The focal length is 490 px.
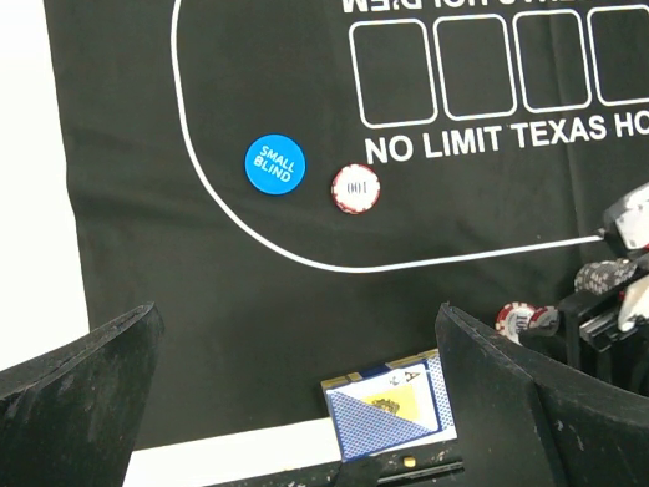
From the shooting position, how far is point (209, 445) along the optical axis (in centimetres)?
39.8

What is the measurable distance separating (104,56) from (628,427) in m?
0.434

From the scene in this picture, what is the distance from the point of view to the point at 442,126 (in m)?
0.443

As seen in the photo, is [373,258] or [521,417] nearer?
[521,417]

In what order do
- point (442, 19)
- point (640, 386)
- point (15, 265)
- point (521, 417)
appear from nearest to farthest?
point (521, 417), point (640, 386), point (15, 265), point (442, 19)

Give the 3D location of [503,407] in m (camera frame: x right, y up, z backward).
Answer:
(0.036, -0.033, -0.097)

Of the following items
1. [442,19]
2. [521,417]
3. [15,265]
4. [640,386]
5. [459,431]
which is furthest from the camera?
[442,19]

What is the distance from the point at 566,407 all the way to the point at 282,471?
38.2cm

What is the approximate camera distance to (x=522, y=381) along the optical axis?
0.292 ft

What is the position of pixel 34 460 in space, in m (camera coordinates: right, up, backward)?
(-0.051, -0.038, -0.083)

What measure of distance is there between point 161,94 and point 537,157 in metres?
0.340

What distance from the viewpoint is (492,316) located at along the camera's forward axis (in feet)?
1.461

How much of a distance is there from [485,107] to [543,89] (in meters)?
0.063

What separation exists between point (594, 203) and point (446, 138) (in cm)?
16.1

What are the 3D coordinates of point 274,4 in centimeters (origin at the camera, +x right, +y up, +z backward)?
(-4.3, 20.4, -42.0)

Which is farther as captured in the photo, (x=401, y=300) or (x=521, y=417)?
(x=401, y=300)

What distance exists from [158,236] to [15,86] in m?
0.161

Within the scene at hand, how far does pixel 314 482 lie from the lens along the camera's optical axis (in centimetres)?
41.7

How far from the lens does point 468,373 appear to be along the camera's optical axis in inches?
4.68

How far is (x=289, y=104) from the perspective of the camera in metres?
0.419

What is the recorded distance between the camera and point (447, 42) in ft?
1.465

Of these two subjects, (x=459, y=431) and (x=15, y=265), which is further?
(x=15, y=265)

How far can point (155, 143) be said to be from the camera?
0.398 m
